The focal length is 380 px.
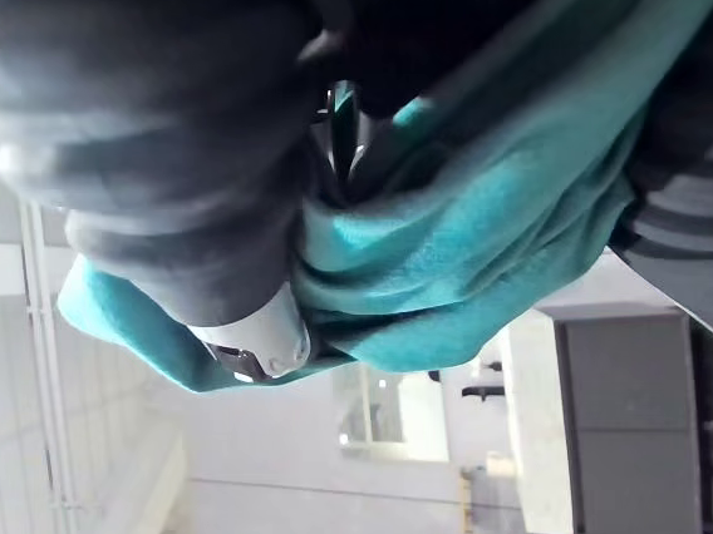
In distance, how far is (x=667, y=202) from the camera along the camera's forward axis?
0.10 m

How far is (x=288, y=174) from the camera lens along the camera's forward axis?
6.2 cm

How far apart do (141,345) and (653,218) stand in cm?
13.0

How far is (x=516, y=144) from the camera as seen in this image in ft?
0.23

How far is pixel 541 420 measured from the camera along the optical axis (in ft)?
4.29

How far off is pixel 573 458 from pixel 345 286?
1.53 m

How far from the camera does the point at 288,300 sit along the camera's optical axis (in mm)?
77

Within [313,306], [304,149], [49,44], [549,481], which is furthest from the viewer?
[549,481]

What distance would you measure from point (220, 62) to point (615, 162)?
8.3 centimetres

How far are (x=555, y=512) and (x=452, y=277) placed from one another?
160.0 centimetres

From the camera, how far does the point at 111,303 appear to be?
8.3 centimetres

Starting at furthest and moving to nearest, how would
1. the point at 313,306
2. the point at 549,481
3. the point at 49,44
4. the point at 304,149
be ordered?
the point at 549,481, the point at 313,306, the point at 304,149, the point at 49,44

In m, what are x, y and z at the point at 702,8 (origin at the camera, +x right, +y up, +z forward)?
(0.058, 0.043, 0.066)

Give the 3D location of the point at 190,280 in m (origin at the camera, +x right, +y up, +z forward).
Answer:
(-0.027, -0.002, 0.059)

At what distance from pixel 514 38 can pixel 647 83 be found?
0.096 ft

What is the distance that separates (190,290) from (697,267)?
5.06 inches

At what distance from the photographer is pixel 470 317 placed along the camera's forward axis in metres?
0.09

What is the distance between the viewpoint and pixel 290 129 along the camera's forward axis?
2.12 inches

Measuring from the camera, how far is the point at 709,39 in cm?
7.3

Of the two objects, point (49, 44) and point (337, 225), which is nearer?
point (49, 44)

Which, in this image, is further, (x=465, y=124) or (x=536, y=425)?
(x=536, y=425)

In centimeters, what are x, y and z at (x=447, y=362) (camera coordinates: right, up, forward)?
(2.5, -2.6, 10.5)
